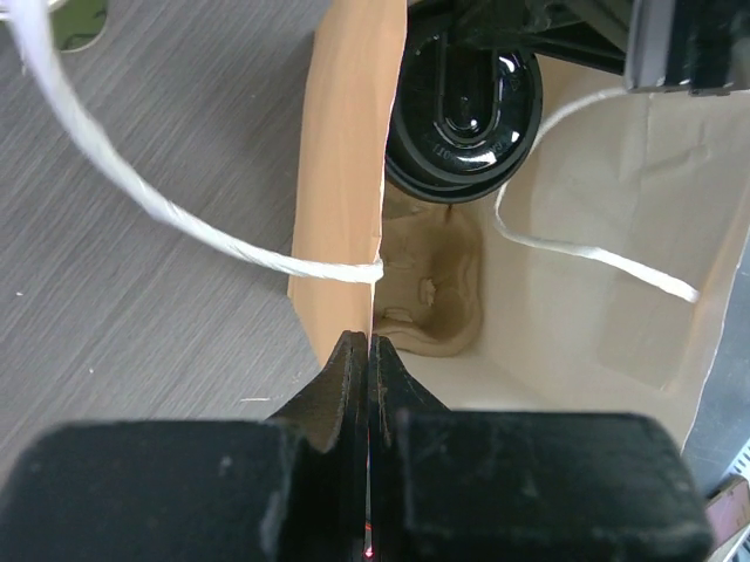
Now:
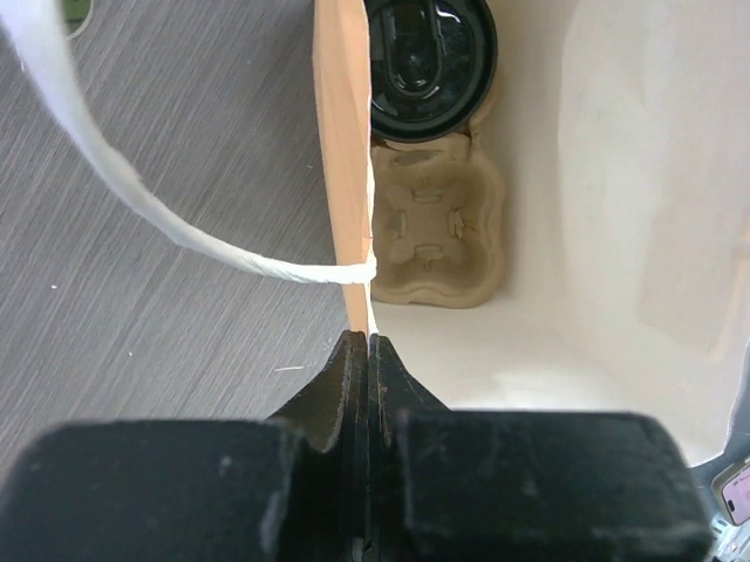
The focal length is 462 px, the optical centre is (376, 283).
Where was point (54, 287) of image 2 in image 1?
[19, 294]
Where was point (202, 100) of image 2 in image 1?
[202, 125]
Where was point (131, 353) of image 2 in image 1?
[92, 369]
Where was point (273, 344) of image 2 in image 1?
[242, 373]
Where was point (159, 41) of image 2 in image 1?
[168, 65]
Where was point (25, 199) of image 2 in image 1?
[3, 201]
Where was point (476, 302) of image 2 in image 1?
[450, 351]
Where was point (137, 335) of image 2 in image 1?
[102, 352]
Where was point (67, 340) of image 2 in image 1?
[24, 350]
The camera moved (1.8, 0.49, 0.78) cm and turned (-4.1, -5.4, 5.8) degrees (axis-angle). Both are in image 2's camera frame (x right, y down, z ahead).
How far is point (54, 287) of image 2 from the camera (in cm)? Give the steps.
Same point in image 1: (19, 294)
Lens distortion: small
Corrected for the turn = (19, 294) rotated by (4.1, 5.4, -5.8) degrees = (86, 293)
Shift in x = 86 - 54 = 32 px
Pixels from centre = 86 - 376 = -290 px
Depth = (focal length * move right - pixels from centre * move ahead) / shift = (462 * 1.8 - (-290) * 0.78) / 32 = (831.6 - (-226.2)) / 32 = 1057.8 / 32 = 33.1 cm
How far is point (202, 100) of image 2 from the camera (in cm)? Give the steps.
Same point in image 1: (202, 125)
Lens distortion: small
Corrected for the turn = (202, 125) rotated by (4.1, 5.4, -5.8) degrees = (230, 109)
Shift in x = 230 - 202 = 28 px
Pixels from centre = 230 - 376 = -146 px
Depth = (focal length * move right - pixels from centre * move ahead) / shift = (462 * 1.8 - (-146) * 0.78) / 28 = (831.6 - (-113.88)) / 28 = 945.48 / 28 = 33.8 cm
